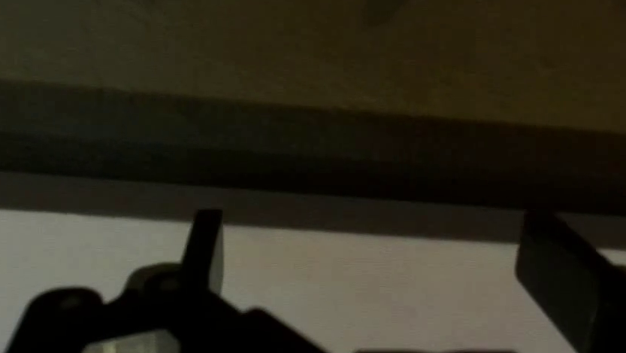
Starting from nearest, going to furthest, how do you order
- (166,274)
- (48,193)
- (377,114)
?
(166,274), (48,193), (377,114)

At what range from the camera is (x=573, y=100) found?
23.8 centimetres

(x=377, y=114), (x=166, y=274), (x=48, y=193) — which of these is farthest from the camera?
(x=377, y=114)

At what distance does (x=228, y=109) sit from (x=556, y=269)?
0.420ft

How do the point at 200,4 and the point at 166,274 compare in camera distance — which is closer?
the point at 166,274

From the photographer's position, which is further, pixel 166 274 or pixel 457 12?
pixel 457 12

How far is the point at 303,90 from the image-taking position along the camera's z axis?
0.716 ft

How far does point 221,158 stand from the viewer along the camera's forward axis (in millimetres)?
223

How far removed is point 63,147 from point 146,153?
3.3cm

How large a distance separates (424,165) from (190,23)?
11.2 cm

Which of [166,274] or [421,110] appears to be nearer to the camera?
[166,274]

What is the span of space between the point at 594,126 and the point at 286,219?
0.138 m

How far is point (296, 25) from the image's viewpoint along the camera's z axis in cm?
20.9

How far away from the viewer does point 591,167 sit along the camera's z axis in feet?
0.820

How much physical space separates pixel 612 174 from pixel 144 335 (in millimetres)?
219

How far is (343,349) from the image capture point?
21.8 cm

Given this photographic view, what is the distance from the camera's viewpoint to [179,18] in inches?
7.92

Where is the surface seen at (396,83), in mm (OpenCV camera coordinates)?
(33, -37, 223)

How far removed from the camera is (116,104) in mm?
209

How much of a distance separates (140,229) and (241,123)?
60mm

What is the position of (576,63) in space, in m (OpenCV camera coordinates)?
(0.105, -0.045, 0.232)

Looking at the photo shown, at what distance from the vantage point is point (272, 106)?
0.717ft

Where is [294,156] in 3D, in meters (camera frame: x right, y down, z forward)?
(-0.008, -0.008, 0.227)
